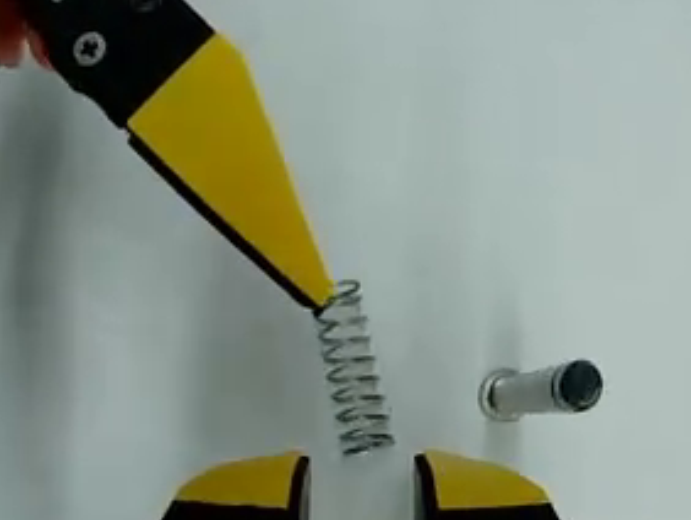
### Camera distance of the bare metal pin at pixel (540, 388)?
11.1 cm

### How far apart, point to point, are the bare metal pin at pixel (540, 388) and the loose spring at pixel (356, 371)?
6.2 cm

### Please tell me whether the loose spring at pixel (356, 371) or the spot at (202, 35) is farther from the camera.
The loose spring at pixel (356, 371)

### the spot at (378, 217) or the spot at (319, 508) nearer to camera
The spot at (319, 508)

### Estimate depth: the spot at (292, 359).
15.9 cm

